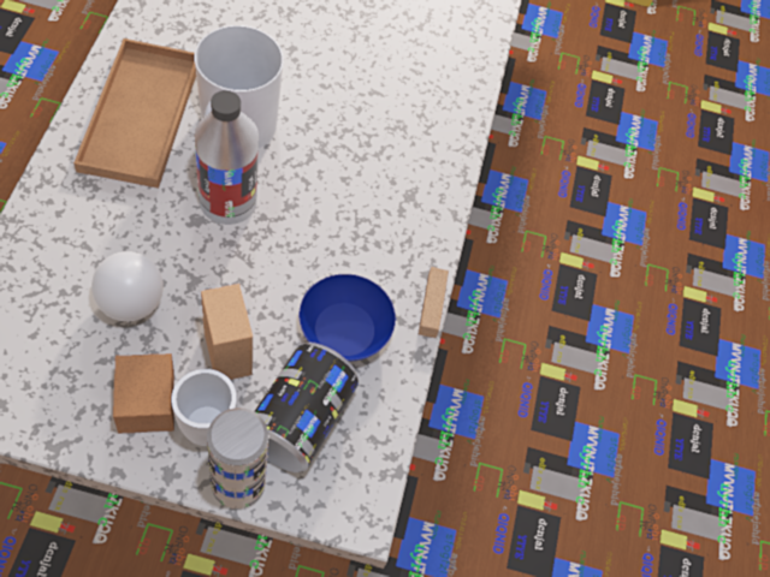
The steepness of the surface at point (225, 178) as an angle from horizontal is 90 deg.
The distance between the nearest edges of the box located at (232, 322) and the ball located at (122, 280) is 4.9 cm.
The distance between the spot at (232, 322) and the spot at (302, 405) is 10.5 cm.
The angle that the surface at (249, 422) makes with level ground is 1 deg.
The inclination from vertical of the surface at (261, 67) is 2 deg.
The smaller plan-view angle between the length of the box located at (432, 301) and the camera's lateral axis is 80 deg.
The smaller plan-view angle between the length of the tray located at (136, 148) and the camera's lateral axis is 81 deg.
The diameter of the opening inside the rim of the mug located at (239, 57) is 9.5 cm.
